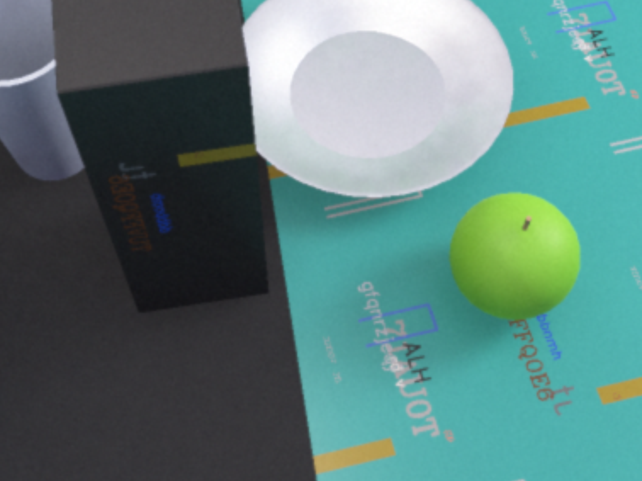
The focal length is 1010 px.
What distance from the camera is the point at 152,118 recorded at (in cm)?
37.3

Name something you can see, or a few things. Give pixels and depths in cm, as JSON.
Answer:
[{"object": "cup", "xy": [12, 48], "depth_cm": 52.9}, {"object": "plate", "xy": [374, 80], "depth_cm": 58.9}]

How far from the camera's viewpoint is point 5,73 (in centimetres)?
53.7

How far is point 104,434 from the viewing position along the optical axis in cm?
49.5

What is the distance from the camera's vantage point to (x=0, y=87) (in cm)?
46.5

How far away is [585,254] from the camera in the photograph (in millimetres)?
544

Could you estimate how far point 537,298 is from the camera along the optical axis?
0.486 meters

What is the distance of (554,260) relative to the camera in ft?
1.582

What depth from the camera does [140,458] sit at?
1.608 feet
